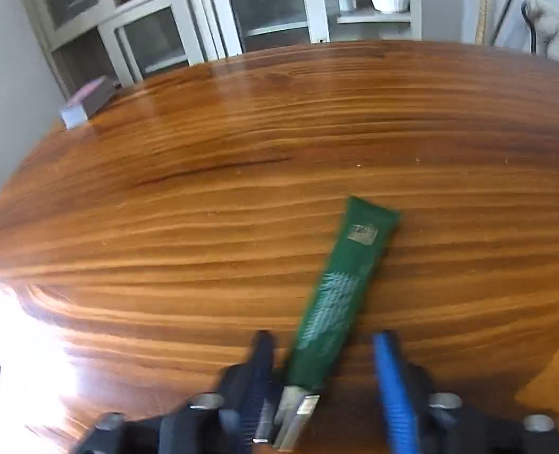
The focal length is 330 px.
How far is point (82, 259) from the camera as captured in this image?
0.677 feet

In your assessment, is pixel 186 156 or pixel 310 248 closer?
pixel 310 248

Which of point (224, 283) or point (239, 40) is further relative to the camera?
point (239, 40)

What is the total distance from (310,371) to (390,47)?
40.5cm

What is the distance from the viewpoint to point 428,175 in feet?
0.619

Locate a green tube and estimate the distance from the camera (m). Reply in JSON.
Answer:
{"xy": [342, 286], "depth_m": 0.137}

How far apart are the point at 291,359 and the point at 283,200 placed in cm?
10.2

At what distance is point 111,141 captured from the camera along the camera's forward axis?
0.332 meters

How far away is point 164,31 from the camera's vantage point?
1258mm

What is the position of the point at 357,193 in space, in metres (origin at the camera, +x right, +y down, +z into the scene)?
(0.046, -0.020, 0.190)

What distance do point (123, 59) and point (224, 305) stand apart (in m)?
1.509

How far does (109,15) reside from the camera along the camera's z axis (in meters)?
1.060

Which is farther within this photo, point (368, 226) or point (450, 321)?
point (368, 226)

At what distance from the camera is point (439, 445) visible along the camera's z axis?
5.7 centimetres

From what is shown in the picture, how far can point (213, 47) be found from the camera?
1221 mm

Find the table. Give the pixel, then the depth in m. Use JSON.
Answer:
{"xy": [437, 132], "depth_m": 0.219}

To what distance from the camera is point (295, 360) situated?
0.121 metres

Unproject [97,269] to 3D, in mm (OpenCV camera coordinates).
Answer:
(-124, 26, 196)

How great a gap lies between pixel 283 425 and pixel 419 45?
1.473ft
